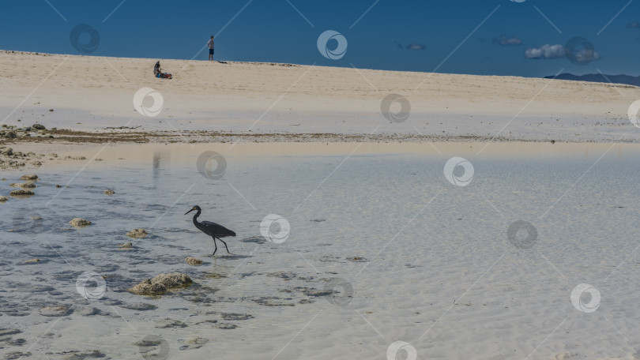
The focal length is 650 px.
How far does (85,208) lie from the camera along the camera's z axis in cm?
1251

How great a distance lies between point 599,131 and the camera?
38250 millimetres

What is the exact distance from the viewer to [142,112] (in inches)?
1377

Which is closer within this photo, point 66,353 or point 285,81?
point 66,353

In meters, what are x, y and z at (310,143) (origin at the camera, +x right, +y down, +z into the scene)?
(-0.42, -1.57, 27.91)

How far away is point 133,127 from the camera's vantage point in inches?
1181

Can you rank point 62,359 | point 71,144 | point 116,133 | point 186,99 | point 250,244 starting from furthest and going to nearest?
point 186,99, point 116,133, point 71,144, point 250,244, point 62,359

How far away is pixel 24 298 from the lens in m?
7.19

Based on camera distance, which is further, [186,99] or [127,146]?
[186,99]

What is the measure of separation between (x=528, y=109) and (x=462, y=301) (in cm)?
4350

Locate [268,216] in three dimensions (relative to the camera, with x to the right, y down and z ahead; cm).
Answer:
(-96, 68, 1214)

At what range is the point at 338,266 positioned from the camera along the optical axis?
8.98 m

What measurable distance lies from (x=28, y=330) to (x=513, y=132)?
32490mm

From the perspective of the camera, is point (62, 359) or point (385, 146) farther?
point (385, 146)

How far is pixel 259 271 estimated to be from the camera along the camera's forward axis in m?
8.66

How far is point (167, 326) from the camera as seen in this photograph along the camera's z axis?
657 centimetres

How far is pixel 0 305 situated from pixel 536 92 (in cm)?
5632

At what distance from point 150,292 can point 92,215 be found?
4.84m

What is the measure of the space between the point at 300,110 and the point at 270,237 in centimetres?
2873

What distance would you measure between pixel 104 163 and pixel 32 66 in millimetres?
30802

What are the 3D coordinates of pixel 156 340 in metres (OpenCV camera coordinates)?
(-1.54, 1.52, 6.19)

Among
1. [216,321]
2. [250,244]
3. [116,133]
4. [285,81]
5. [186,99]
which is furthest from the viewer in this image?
[285,81]

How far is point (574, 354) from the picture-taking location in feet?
20.3
